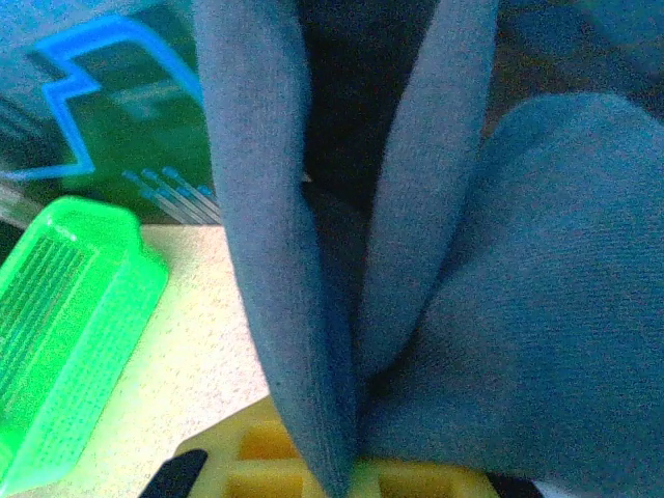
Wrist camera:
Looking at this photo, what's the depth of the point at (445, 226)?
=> About 6.4 centimetres.
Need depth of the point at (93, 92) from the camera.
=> About 35.8 centimetres.
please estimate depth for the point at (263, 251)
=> About 5.7 centimetres.
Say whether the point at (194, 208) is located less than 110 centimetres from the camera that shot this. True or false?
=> True.
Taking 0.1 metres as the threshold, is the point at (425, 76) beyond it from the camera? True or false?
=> False.
